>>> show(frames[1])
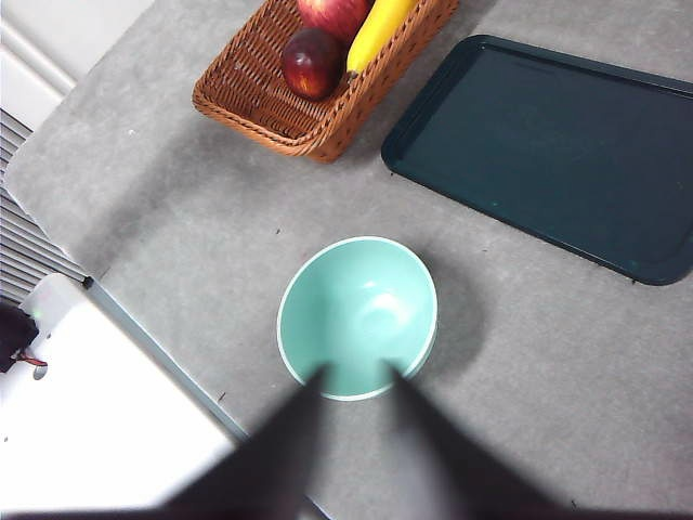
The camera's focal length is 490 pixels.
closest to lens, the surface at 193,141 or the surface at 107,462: surface at 107,462
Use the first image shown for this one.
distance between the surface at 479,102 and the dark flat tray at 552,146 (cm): 8.4
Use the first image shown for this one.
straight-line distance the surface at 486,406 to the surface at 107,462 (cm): 32.7
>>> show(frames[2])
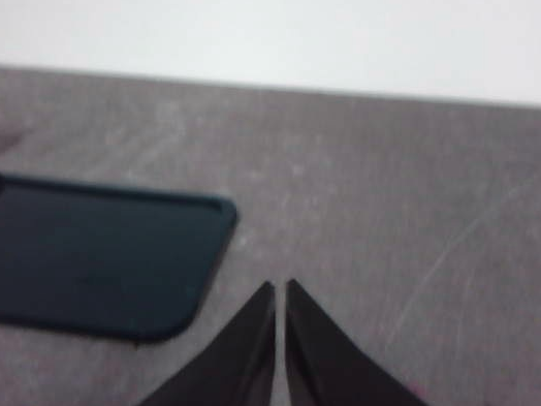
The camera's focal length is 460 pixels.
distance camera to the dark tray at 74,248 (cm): 35.1
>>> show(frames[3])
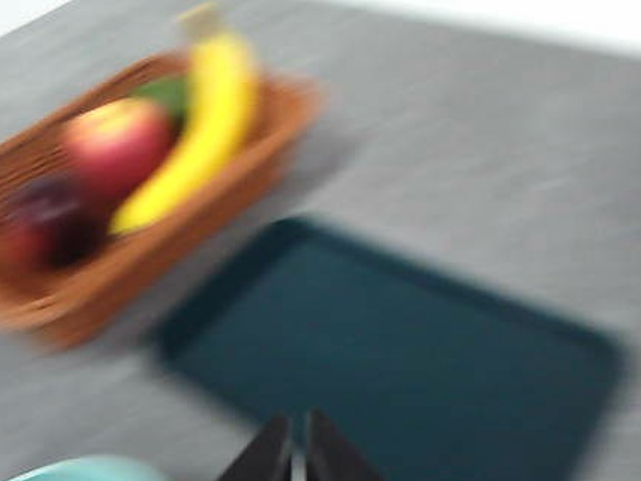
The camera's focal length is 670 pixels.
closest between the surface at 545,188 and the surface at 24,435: surface at 24,435
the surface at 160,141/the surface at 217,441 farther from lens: surface at 160,141
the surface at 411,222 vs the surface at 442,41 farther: surface at 442,41
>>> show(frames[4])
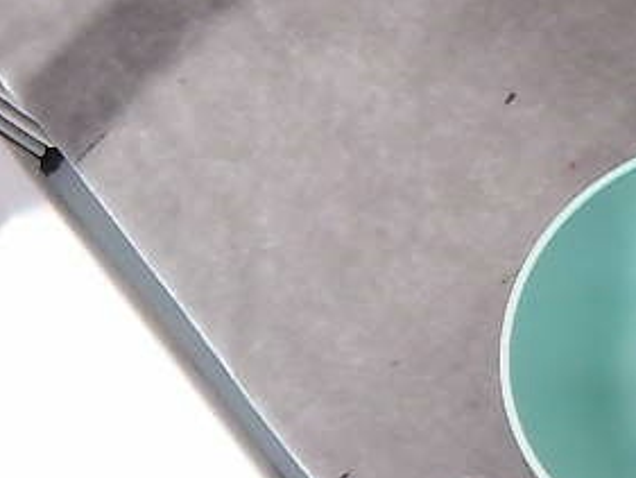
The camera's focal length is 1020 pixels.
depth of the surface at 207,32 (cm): 49.9
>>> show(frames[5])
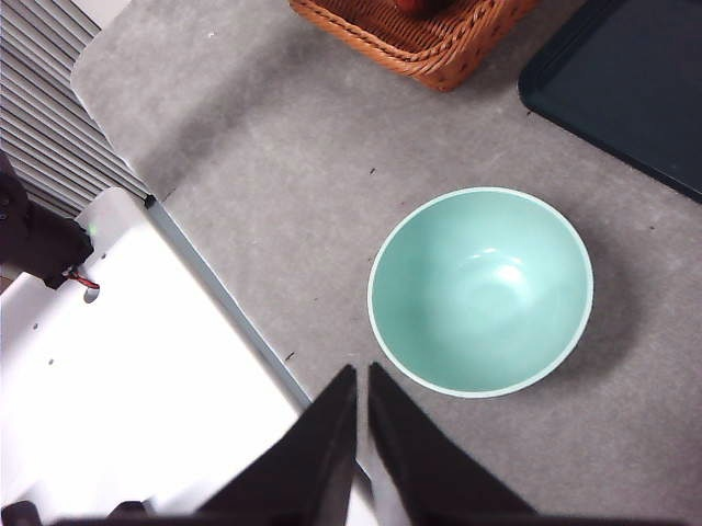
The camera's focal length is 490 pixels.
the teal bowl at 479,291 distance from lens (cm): 32.4
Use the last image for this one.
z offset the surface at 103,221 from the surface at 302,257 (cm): 10.8
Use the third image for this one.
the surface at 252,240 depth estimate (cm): 51.0
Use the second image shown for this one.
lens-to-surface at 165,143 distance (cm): 52.3
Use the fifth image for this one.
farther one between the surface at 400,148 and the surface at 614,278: surface at 400,148
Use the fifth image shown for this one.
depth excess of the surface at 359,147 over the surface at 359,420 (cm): 8.8
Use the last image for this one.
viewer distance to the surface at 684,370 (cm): 26.3
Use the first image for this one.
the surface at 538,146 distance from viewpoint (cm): 40.5
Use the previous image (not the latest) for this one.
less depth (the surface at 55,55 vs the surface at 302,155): surface at 302,155
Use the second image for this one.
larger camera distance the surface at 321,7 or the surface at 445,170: surface at 321,7
